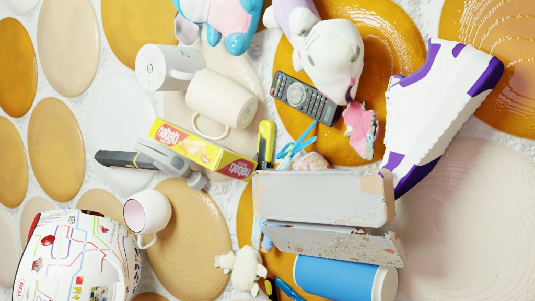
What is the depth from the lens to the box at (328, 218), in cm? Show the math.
Edges: (253, 212), (395, 211)
Actual size across the view ~ 19.8 cm
Size in the image = sqrt((395 - 253)**2 + (212 - 211)**2) = 142 px
Focal length ~ 480 px
Distance from the camera = focal length * actual size / size in the image = 480 * 19.8 / 142 = 66.9 cm
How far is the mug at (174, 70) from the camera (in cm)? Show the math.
Edges: (134, 67), (206, 67)
Actual size across the view ~ 13.1 cm
Size in the image = 206 - 134 = 72 px
Distance from the camera = focal length * actual size / size in the image = 480 * 13.1 / 72 = 87.3 cm
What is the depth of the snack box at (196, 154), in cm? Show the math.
Edges: (150, 129), (251, 174)
Actual size across the view ~ 19.6 cm
Size in the image = sqrt((251 - 150)**2 + (174 - 129)**2) = 111 px
Distance from the camera = focal length * actual size / size in the image = 480 * 19.6 / 111 = 84.8 cm
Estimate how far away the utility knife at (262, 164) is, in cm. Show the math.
Edges: (266, 119), (258, 250)
Actual size across the view ~ 23.0 cm
Size in the image = sqrt((266 - 258)**2 + (250 - 119)**2) = 131 px
Distance from the camera = focal length * actual size / size in the image = 480 * 23.0 / 131 = 84.3 cm
